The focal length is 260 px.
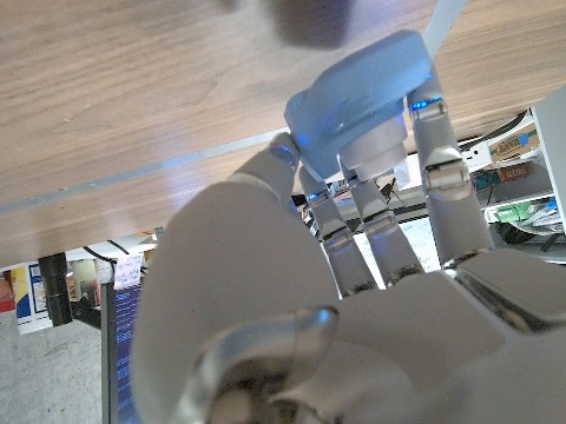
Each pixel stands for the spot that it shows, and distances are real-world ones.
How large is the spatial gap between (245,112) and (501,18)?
0.591 feet

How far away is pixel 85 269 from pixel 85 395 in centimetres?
53.0

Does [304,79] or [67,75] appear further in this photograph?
[304,79]

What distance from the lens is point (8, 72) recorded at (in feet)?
0.457

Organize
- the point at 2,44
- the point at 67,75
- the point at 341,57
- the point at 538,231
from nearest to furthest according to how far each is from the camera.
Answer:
the point at 2,44, the point at 67,75, the point at 341,57, the point at 538,231

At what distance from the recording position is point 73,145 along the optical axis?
0.688 feet

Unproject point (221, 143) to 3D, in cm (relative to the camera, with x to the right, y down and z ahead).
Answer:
(-5.6, -5.8, 25.2)

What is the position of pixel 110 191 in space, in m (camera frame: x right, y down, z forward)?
(-0.189, -0.020, 0.313)

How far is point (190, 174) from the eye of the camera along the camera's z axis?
0.313 m

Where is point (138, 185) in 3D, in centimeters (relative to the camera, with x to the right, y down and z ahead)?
(-15.9, -2.6, 31.2)

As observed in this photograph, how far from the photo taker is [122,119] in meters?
0.189

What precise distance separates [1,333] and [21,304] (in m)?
0.216

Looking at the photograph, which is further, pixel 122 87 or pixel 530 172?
pixel 530 172

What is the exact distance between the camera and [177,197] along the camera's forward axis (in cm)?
38.8

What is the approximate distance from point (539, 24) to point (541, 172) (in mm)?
2024

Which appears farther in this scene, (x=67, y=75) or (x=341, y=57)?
(x=341, y=57)

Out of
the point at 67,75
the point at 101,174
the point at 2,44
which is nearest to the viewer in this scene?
the point at 2,44

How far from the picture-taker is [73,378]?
3.890ft

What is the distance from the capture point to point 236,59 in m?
0.155

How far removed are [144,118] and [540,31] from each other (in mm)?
289

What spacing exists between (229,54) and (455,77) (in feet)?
0.629

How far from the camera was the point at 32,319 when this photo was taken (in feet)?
2.923

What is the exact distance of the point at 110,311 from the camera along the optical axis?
0.638m
